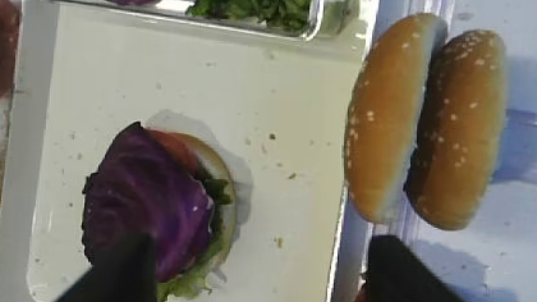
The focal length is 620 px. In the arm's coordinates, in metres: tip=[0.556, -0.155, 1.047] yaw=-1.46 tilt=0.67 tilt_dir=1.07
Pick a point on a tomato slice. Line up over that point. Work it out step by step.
Tomato slice: pixel (179, 151)
Spot straight below the gripper: (463, 193)
Error right in the picture ≈ -0.178 m
Error up in the picture ≈ 0.005 m
Picture right, in the arm's axes = (cos(yaw), sin(yaw)) = (cos(-1.46), sin(-1.46)) = (0.111, -0.994)
Picture up, in the arm's axes = (-sin(yaw), cos(yaw)) = (0.994, 0.111)
Move = error right · picture right + error up · picture up = -0.178 · (0.111, -0.994) + 0.005 · (0.994, 0.111) = (-0.015, 0.177) m
Target = tip + move = (0.556, -0.155) + (-0.015, 0.177) = (0.541, 0.022) m
Length of the move = √((-0.015)² + 0.177²) = 0.178 m
Lined up already (within 0.02 m)? 0.178 ≥ 0.02, so no
